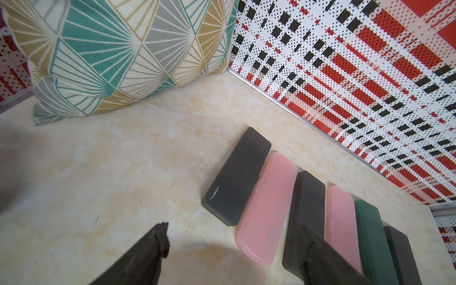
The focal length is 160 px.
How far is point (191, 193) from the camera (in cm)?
27.5
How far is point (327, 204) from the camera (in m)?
0.39
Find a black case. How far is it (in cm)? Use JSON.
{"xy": [225, 200], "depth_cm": 27.0}
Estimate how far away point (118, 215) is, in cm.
22.3
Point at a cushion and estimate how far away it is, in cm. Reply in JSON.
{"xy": [108, 51], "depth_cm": 19.4}
